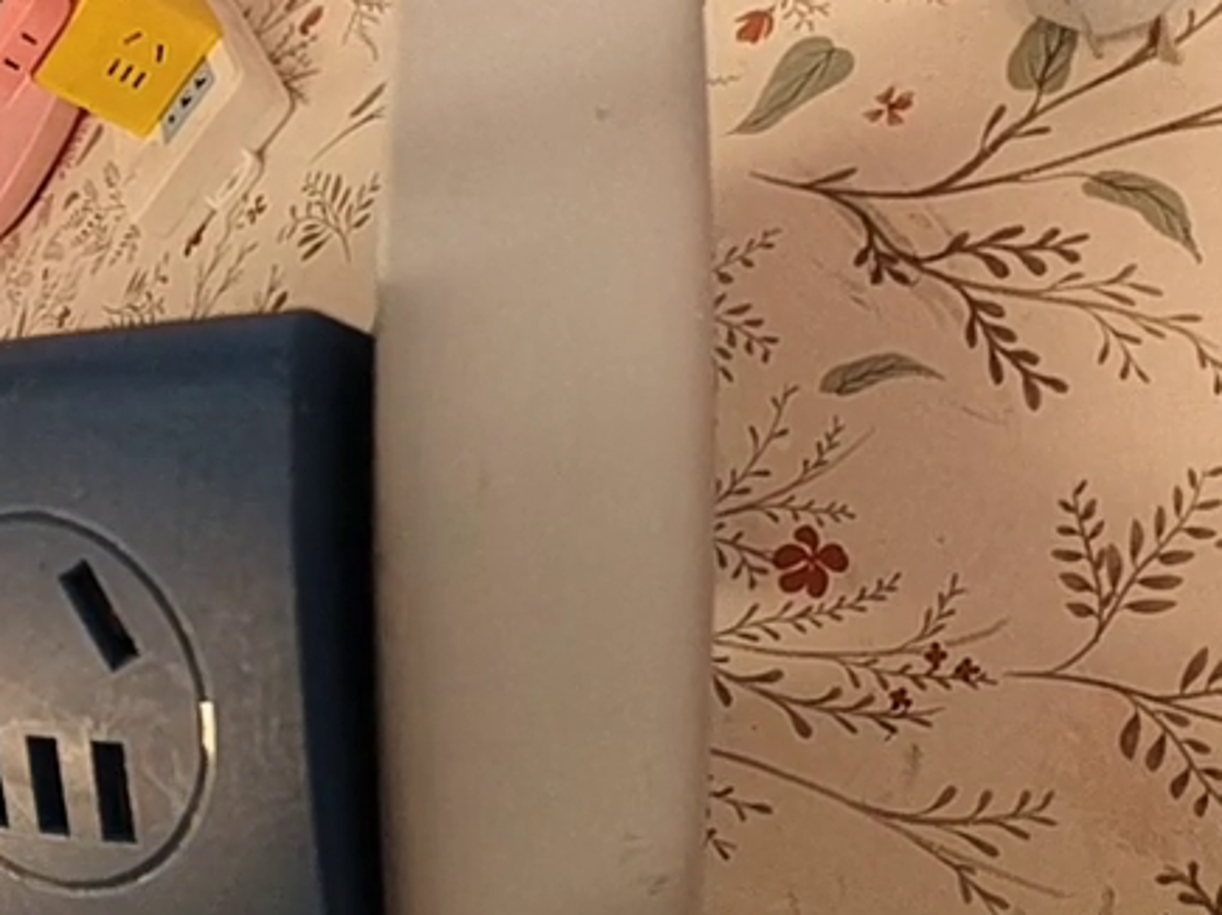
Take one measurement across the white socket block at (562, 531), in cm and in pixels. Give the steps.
Actual span ≈ 2.6 cm
Edges: (377, 531), (709, 531)
Span in the image = 709 - 377 = 332 px
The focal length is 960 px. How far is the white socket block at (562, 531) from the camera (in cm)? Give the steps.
Depth = focal length × actual span / span in the image = 960 × 2.6 / 332 = 7.5 cm
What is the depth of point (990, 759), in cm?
14.7
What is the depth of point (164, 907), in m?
0.070
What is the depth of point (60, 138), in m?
0.524
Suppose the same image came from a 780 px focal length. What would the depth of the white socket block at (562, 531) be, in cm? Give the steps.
Depth = focal length × actual span / span in the image = 780 × 2.6 / 332 = 6.1 cm
